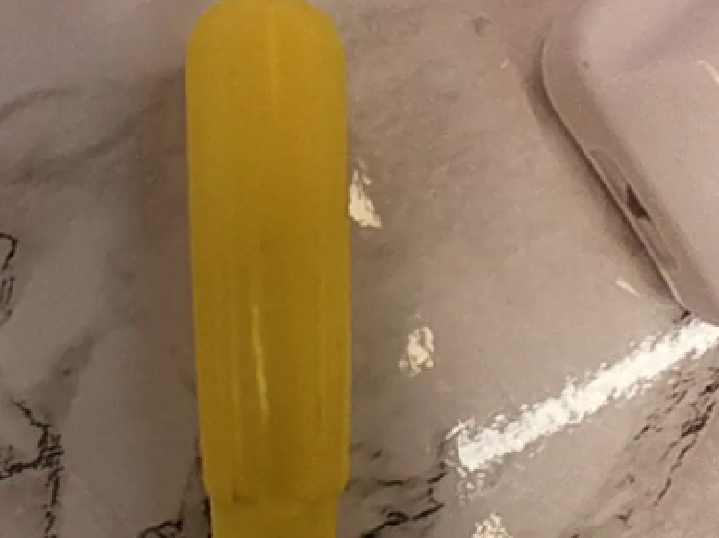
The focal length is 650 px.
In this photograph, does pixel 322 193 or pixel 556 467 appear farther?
pixel 556 467

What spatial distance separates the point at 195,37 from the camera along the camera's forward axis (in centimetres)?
6.5

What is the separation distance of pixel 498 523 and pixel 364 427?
0.03 m

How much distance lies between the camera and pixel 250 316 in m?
0.06

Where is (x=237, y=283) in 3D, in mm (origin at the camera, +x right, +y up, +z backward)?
(-12, -1, -63)

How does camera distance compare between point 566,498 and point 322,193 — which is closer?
point 322,193

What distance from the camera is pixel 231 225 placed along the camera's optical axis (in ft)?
0.21

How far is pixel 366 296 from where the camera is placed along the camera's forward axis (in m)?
0.08

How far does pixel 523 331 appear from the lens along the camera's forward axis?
87mm

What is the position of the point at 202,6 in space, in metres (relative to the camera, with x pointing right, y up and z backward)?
(-0.019, 0.034, -0.076)

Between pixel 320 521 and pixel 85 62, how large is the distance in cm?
6.4

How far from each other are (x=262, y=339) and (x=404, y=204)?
0.094 feet

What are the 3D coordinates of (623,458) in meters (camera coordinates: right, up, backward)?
(0.041, -0.028, -0.092)

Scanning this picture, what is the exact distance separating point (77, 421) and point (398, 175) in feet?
0.18

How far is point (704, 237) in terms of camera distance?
0.07 m

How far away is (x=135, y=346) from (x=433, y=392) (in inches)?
1.59

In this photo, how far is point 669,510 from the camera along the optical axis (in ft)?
0.31

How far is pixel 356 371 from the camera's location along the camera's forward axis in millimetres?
85

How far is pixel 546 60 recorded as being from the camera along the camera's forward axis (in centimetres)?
7.7
